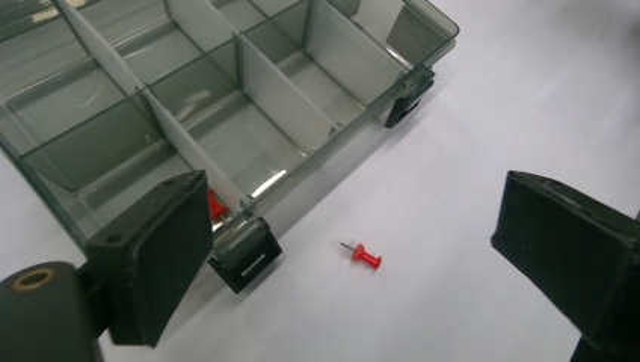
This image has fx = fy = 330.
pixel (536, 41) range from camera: 25.0 centimetres
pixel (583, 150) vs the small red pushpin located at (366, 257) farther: pixel (583, 150)
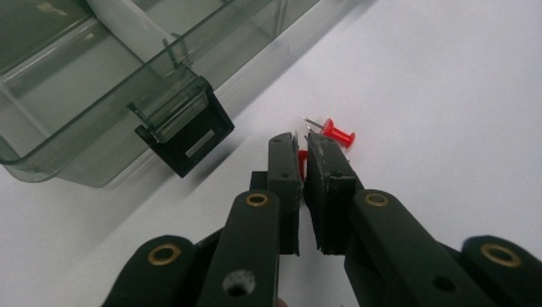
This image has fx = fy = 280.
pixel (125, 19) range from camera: 9.0 centimetres
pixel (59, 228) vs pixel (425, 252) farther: pixel (59, 228)
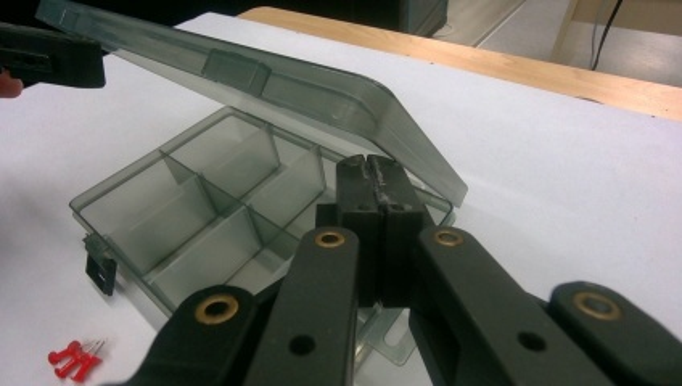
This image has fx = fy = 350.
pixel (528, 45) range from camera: 186.5 centimetres
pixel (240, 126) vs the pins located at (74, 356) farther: pixel (240, 126)
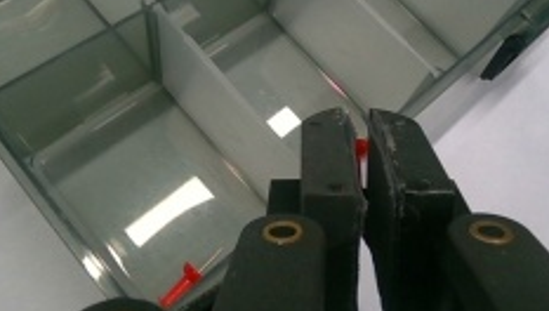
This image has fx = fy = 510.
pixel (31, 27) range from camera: 17.2 centimetres
